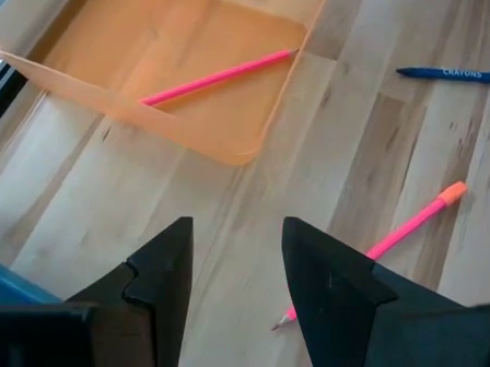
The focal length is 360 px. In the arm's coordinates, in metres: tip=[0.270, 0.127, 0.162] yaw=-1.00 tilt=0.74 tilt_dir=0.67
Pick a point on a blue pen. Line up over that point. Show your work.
Blue pen: pixel (443, 73)
Going straight down, the gripper lands at: (246, 285)
Gap right in the image ~ 0.187 m
Gap up in the image ~ 0.182 m
Image right, in the arm's axes = (cos(yaw), sin(yaw)) = (cos(-1.00), sin(-1.00)) = (0.540, -0.841)
Image up, in the arm's axes = (-sin(yaw), cos(yaw)) = (0.841, 0.540)
Move = gap right * image right + gap up * image up = 0.187 * (0.540, -0.841) + 0.182 * (0.841, 0.540) = (0.254, -0.059) m
Goal = tip + move = (0.270, 0.127) + (0.254, -0.059) = (0.524, 0.068) m
Length of the move = sqrt(0.254**2 + (-0.059)**2) = 0.261 m
Lined up before moving (within 0.02 m)? 0.261 >= 0.02, so no
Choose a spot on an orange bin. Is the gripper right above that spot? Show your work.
Orange bin: pixel (111, 37)
Going straight down, the gripper lands at: (246, 285)
Gap right in the image ~ -0.131 m
Gap up in the image ~ 0.249 m
Image right, in the arm's axes = (cos(yaw), sin(yaw)) = (cos(-1.00), sin(-1.00)) = (0.540, -0.841)
Image up, in the arm's axes = (-sin(yaw), cos(yaw)) = (0.841, 0.540)
Move = gap right * image right + gap up * image up = -0.131 * (0.540, -0.841) + 0.249 * (0.841, 0.540) = (0.139, 0.245) m
Goal = tip + move = (0.270, 0.127) + (0.139, 0.245) = (0.409, 0.372) m
Length of the move = sqrt(0.139**2 + 0.245**2) = 0.282 m
Lined up (within 0.02 m)? 0.282 >= 0.02, so no
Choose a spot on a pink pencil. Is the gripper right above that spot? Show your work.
Pink pencil: pixel (451, 196)
Going straight down, the gripper lands at: (246, 285)
Gap right in the image ~ 0.165 m
Gap up in the image ~ 0.065 m
Image right, in the arm's axes = (cos(yaw), sin(yaw)) = (cos(-1.00), sin(-1.00)) = (0.540, -0.841)
Image up, in the arm's axes = (-sin(yaw), cos(yaw)) = (0.841, 0.540)
Move = gap right * image right + gap up * image up = 0.165 * (0.540, -0.841) + 0.065 * (0.841, 0.540) = (0.144, -0.104) m
Goal = tip + move = (0.270, 0.127) + (0.144, -0.104) = (0.414, 0.023) m
Length of the move = sqrt(0.144**2 + (-0.104)**2) = 0.178 m
Lined up (within 0.02 m)? 0.178 >= 0.02, so no
